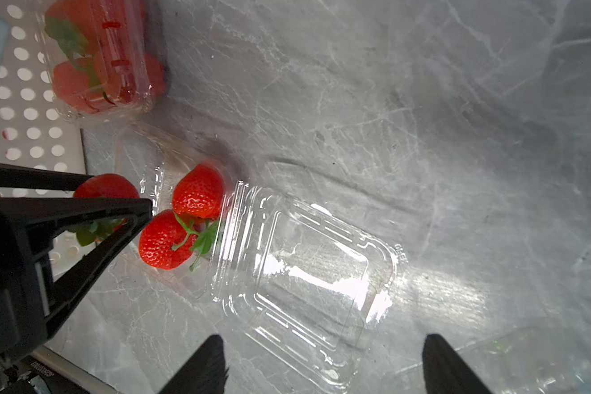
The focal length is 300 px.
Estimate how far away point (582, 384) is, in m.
0.153
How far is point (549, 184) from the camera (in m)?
0.146
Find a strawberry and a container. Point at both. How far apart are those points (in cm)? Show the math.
Strawberry: pixel (197, 196), depth ≈ 19.6 cm
Container: pixel (299, 274), depth ≈ 21.1 cm
Difference across the image ≈ 8.3 cm
Depth difference = 21.1 - 19.6 = 1.5 cm
Total distance = √(difference across the image² + depth difference²) = √(8.3² + 1.5²) = 8.4 cm
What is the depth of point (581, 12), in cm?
13.2
